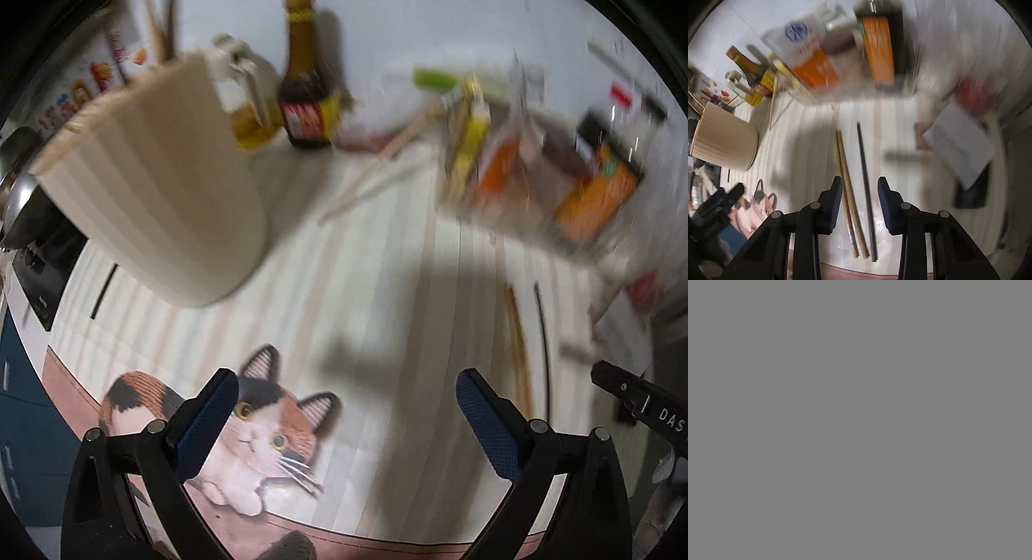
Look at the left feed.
Operator: how far away is point x=232, y=465 from the camera in this shot
a: 38 cm
b: 9 cm
c: 19 cm
Robot: c
Operator: distance from camera to the cream round utensil holder seen at x=168, y=190?
a: 13 cm
b: 40 cm
c: 70 cm
d: 22 cm
Robot: a
Operator: What's the range from the camera to point x=327, y=288?
a: 6 cm
b: 25 cm
c: 13 cm
Robot: b
Operator: distance the dark sauce bottle seen at x=304, y=86 and the oil bottle seen at x=247, y=99
a: 9 cm
b: 6 cm
Robot: a
Operator: Point x=144, y=238 further away than the dark sauce bottle seen at x=304, y=86?
a: No
b: Yes
Robot: a
Operator: How far back from the lens is the oil bottle seen at x=247, y=99?
a: 13 cm
b: 26 cm
c: 18 cm
Robot: b
Operator: Estimate the camera's range to point x=440, y=423.
a: 20 cm
b: 31 cm
c: 47 cm
d: 71 cm
Robot: a
